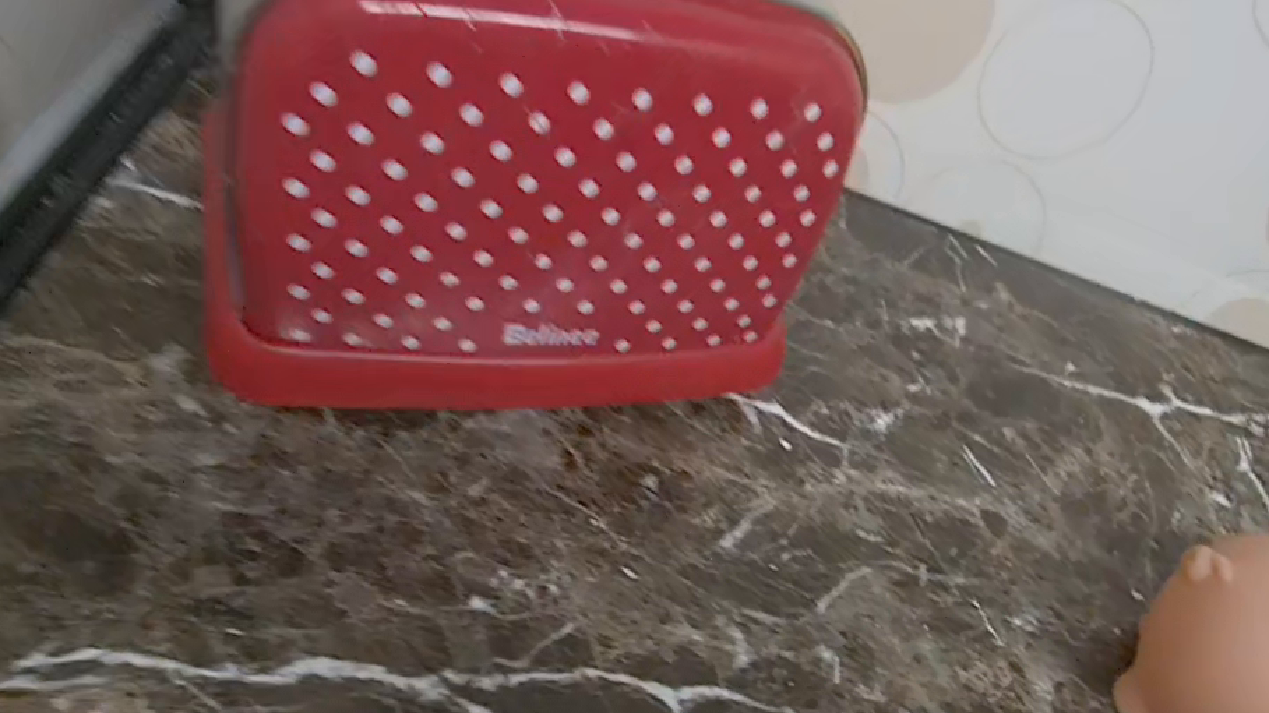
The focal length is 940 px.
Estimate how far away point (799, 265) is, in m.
0.429
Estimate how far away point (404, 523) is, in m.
0.404
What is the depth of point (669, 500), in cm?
45.1
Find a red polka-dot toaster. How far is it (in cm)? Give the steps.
Location: (531, 129)
Edges: (228, 73), (862, 114)
Apparent span = √((862 - 228)² + (114 - 73)²) = 635 px
True span ≈ 23.1 cm
Depth = focal length × true span / apparent span = 940 × 23.1 / 635 = 34.2 cm
